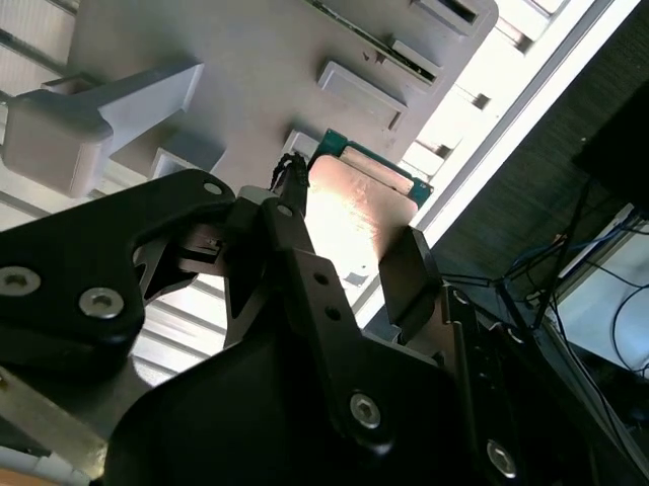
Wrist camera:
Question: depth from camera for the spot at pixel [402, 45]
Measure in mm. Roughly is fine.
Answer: 219

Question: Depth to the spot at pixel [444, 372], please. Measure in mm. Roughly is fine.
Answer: 91

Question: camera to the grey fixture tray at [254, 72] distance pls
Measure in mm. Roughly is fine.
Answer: 251

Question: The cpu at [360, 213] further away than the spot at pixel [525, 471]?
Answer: yes

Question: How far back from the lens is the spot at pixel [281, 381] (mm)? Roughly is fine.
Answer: 72

